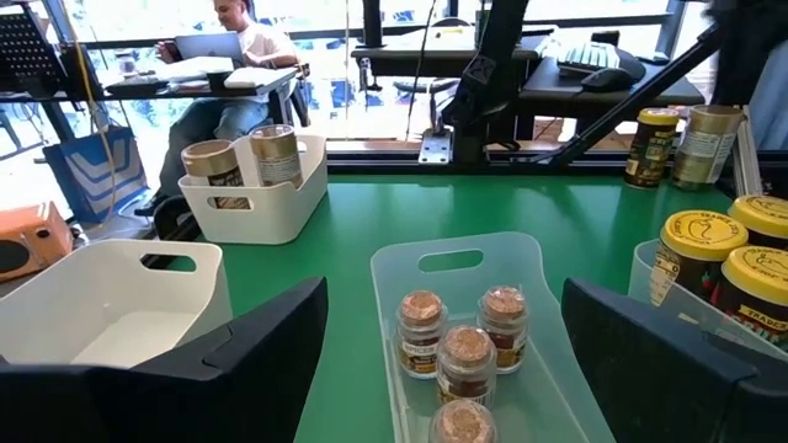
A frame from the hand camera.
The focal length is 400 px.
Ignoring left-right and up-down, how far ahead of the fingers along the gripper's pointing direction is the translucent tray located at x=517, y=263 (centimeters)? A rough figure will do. 20 cm
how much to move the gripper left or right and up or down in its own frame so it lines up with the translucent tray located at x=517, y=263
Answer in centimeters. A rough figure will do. Right 9 cm; down 9 cm
